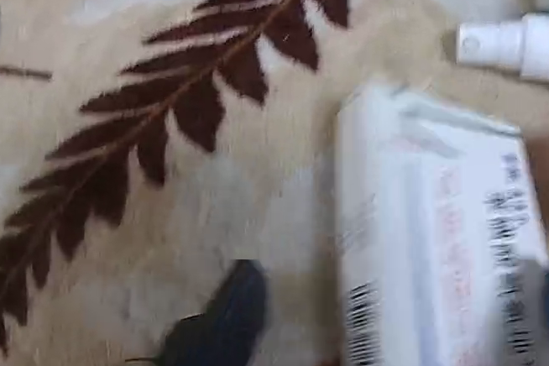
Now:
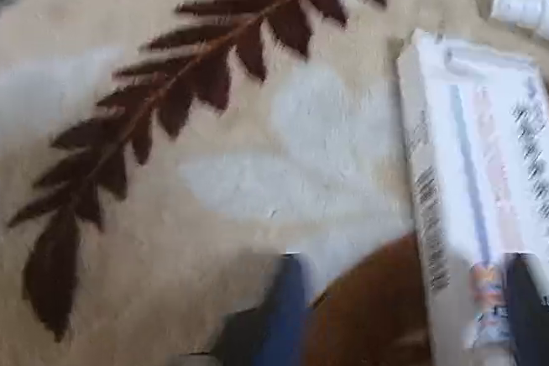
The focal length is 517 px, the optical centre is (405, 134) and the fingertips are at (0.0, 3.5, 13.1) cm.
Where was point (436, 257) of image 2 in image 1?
out of view
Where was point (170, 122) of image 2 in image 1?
[67, 242]
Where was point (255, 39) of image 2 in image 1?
[158, 133]
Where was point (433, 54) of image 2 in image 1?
[382, 118]
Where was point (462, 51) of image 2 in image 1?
[418, 112]
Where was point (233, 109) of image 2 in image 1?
[128, 223]
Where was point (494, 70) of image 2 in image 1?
[457, 135]
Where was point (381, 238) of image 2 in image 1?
out of view
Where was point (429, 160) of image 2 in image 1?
[364, 274]
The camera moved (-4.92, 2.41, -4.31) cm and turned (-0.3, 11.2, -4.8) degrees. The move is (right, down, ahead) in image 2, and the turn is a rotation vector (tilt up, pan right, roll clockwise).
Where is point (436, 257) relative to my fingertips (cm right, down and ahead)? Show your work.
Match in image 1: out of view, so can't triangulate
Depth ≈ 14.0 cm
Right of the camera = (x - centre x) · depth / focal length = (436 - 405) · 14.0 / 517 = 0.8 cm
Down from the camera = (y - centre y) · depth / focal length = (257 - 134) · 14.0 / 517 = 3.3 cm
From the fingertips = (right, down, depth) - fingertips = (0.8, 3.3, 14.0) - (0.0, 3.5, 13.1) = (0.8, -0.2, 0.9) cm
Would closing now pinch that exact spot? maybe
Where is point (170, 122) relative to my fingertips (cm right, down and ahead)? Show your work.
Match in image 1: (67, 242)
Lens distortion: too large to triangulate
Depth ≈ 14.2 cm
Right of the camera ≈ -7.0 cm
Down from the camera ≈ -0.3 cm
From the fingertips = (right, down, depth) - fingertips = (-7.0, -0.3, 14.2) - (0.0, 3.5, 13.1) = (-7.0, -3.8, 1.1) cm
Would closing now pinch that exact spot? no
